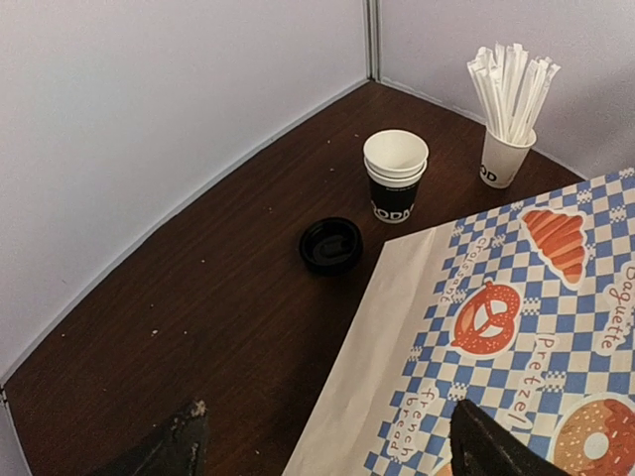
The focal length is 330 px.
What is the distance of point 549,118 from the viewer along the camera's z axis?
56.5 cm

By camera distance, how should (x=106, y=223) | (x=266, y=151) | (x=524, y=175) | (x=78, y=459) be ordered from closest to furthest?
1. (x=78, y=459)
2. (x=106, y=223)
3. (x=524, y=175)
4. (x=266, y=151)

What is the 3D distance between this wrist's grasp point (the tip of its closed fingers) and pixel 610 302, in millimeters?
207

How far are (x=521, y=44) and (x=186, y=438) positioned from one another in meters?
0.758

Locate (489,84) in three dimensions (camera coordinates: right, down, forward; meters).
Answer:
(0.223, -0.222, 0.380)

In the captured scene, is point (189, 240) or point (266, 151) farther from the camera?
point (266, 151)

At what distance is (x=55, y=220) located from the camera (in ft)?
1.393

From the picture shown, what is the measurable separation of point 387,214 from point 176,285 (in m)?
0.351

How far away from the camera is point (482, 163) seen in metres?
0.531

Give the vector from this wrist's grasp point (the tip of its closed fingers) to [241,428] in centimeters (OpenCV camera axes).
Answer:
(-10.6, 17.2, 27.1)

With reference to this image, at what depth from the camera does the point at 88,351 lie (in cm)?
43.8

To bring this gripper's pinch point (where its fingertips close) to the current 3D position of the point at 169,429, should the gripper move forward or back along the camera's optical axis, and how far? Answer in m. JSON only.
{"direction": "back", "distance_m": 0.022}

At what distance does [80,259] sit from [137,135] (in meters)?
0.247

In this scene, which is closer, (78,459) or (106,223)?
(78,459)

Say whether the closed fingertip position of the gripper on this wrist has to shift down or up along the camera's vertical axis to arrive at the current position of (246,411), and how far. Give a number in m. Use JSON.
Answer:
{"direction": "down", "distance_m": 0.152}

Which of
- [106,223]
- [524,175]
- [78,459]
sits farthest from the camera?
[524,175]

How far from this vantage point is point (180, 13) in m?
0.406

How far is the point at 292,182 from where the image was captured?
1.954ft

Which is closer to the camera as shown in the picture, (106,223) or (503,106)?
(503,106)

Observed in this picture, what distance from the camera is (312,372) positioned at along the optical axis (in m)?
0.400

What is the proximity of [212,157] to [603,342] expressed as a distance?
0.659m

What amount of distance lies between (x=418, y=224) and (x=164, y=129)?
0.458m

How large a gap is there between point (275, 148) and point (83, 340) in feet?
1.713

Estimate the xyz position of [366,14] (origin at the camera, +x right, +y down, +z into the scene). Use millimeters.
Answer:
(100, -578, 683)

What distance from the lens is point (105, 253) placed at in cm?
53.2

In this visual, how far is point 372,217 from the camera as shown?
53.0 centimetres

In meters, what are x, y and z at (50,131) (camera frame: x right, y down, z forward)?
(-0.406, -0.172, 0.354)
